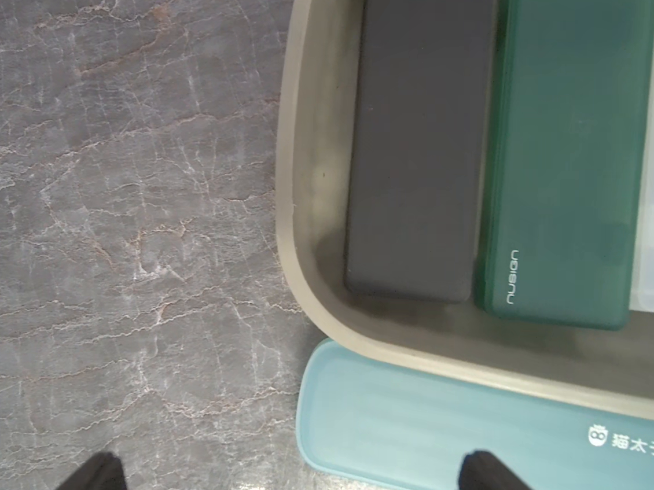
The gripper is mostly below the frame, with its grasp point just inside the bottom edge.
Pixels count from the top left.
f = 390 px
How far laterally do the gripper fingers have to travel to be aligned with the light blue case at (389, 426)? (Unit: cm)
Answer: right by 6.3 cm
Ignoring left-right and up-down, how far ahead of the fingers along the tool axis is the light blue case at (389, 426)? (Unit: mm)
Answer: 99 mm
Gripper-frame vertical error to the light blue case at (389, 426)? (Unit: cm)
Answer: down by 10.1 cm
